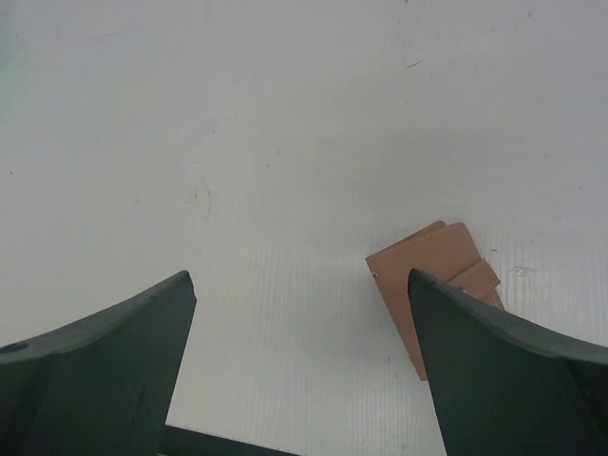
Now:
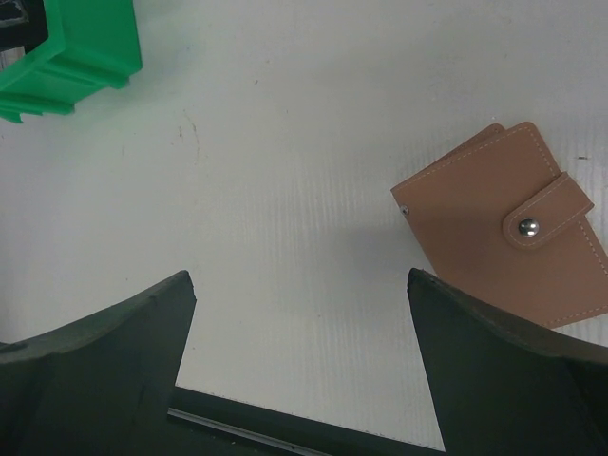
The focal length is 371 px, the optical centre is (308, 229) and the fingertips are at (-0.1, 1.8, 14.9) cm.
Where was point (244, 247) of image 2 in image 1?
[239, 294]
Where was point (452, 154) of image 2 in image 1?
[410, 238]
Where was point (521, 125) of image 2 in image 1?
[456, 224]
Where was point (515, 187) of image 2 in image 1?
[452, 265]
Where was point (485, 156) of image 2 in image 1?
[433, 241]
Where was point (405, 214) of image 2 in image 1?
[375, 277]
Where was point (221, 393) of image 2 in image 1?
[196, 428]
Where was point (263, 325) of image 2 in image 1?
[246, 364]
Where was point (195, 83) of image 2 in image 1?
[216, 157]
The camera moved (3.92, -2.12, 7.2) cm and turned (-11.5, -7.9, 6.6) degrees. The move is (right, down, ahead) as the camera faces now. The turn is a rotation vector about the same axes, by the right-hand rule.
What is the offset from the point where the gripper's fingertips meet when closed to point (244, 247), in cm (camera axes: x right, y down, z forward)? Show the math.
Match in image 1: (239, 294)
Lens distortion: small
Without the rotation = (239, 294) rotated by (11.5, 7.9, -6.6) degrees = (295, 223)
Parallax in x = 295 - 244 = 51 px
Pixels from centre = 295 - 308 = -13 px
Depth = (focal length · move right - pixels from centre · move ahead) / parallax = (371 · 3.92 - (-13) · 7.2) / 51 = (1454.32 - (-93.6)) / 51 = 1547.92 / 51 = 30.4 cm
Right of the camera = (x - centre x) · depth / focal length = (244 - 308) · 30.4 / 371 = -5.2 cm
Down from the camera = (y - centre y) · depth / focal length = (247 - 229) · 30.4 / 371 = 1.5 cm
Offset = (right, down, depth) - fingertips = (-5.2, 1.5, 30.4) - (-0.1, 1.8, 14.9) = (-5.1, -0.3, 15.5) cm
Would closing now pinch that exact spot? no
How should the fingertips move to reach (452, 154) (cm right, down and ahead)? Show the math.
Match in image 1: (410, 238)
Lens distortion: small
Without the rotation = (410, 238) rotated by (11.5, 7.9, -6.6) degrees = (466, 146)
Parallax in x = 466 - 452 = 14 px
Pixels from centre = 466 - 308 = 158 px
Depth = (focal length · move right - pixels from centre · move ahead) / parallax = (371 · 3.92 - 158 · 7.2) / 14 = (1454.32 - 1137.6) / 14 = 316.72 / 14 = 22.6 cm
Right of the camera = (x - centre x) · depth / focal length = (452 - 308) · 22.6 / 371 = 8.8 cm
Down from the camera = (y - centre y) · depth / focal length = (154 - 229) · 22.6 / 371 = -4.6 cm
Offset = (right, down, depth) - fingertips = (8.8, -4.6, 22.6) - (-0.1, 1.8, 14.9) = (8.9, -6.4, 7.7) cm
Would closing now pinch that exact spot? no
